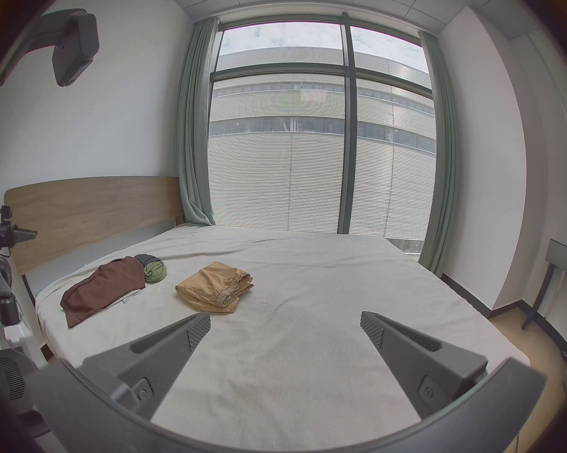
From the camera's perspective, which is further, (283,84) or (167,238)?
(283,84)

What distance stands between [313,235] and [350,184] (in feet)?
1.868

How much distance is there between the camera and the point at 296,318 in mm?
442

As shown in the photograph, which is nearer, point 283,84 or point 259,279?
point 259,279

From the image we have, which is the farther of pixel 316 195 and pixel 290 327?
pixel 316 195

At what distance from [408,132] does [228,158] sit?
177.8cm

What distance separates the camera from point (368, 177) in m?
1.360

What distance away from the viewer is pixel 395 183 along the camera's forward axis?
1.329 m

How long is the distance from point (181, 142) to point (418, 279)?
80.64 inches

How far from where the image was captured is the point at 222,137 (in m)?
1.427

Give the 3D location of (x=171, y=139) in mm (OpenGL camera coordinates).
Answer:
(-1091, 858, -1285)

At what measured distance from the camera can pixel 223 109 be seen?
137.8 centimetres

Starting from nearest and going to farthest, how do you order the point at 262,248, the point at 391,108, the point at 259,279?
the point at 259,279 < the point at 262,248 < the point at 391,108

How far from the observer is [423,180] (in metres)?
1.270

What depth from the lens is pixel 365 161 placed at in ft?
4.376

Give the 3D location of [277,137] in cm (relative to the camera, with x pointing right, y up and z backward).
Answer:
(-6.1, 82.6, -141.5)

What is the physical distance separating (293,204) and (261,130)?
774mm

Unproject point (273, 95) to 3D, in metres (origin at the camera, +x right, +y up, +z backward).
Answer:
(-0.094, 1.276, -1.335)

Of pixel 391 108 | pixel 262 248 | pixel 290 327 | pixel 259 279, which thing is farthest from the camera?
pixel 391 108

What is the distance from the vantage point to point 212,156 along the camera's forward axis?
4.791 feet

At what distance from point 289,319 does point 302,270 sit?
324 millimetres

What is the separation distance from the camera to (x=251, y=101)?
53.42 inches

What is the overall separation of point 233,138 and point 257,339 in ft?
5.295
